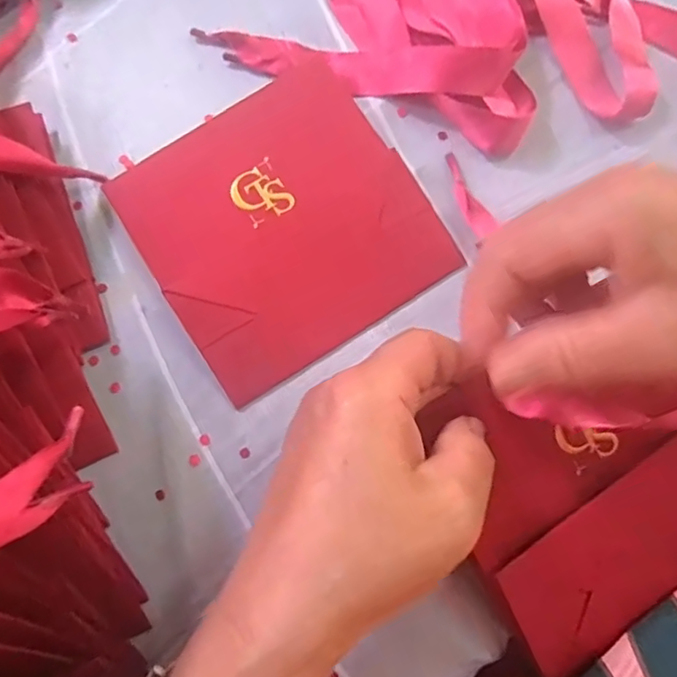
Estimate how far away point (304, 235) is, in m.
0.286
